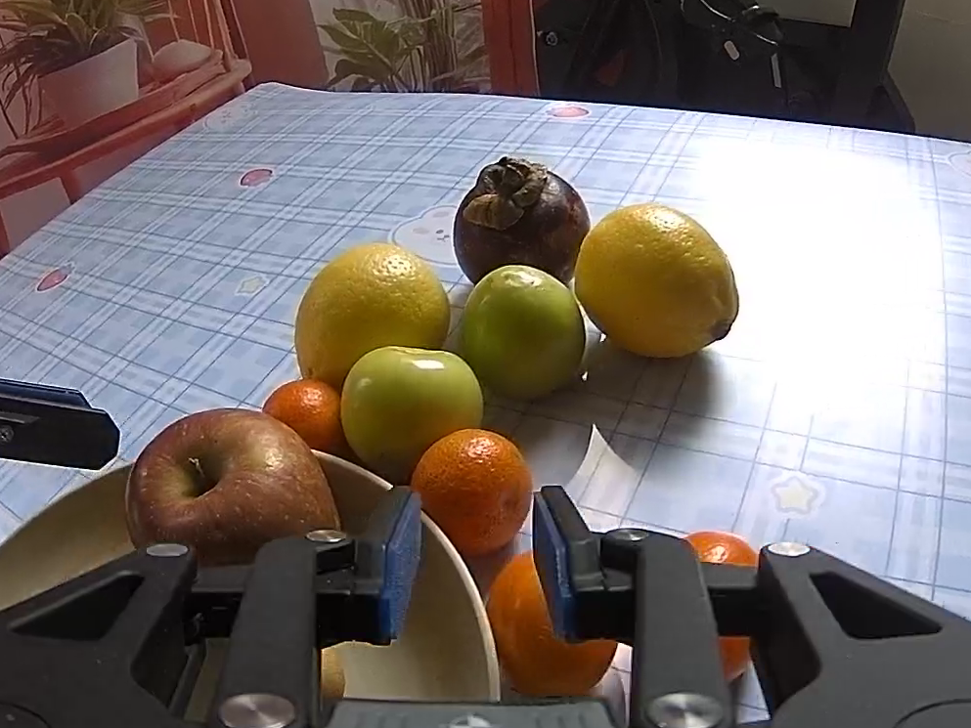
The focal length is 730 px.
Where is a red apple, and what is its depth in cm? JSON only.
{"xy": [222, 483], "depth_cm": 18.5}
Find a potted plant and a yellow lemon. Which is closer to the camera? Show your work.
Potted plant: at (75, 33), depth ≈ 80.0 cm
Yellow lemon: at (657, 284), depth ≈ 25.0 cm
Comparison: 25.0 < 80.0
Answer: yellow lemon
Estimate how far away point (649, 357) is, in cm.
28.1
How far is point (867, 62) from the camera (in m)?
0.83
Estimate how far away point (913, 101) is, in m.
1.10
